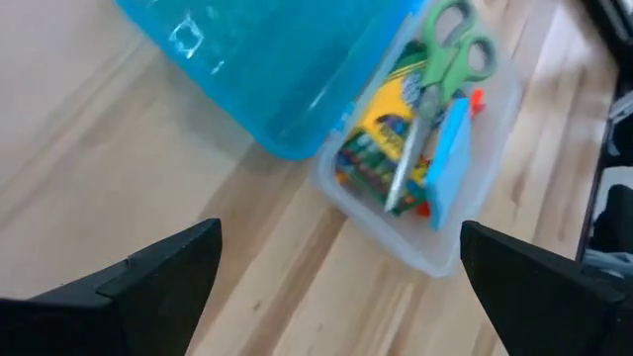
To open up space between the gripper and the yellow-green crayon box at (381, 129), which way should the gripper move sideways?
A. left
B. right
A.
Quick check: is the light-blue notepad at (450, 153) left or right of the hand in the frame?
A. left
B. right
B.
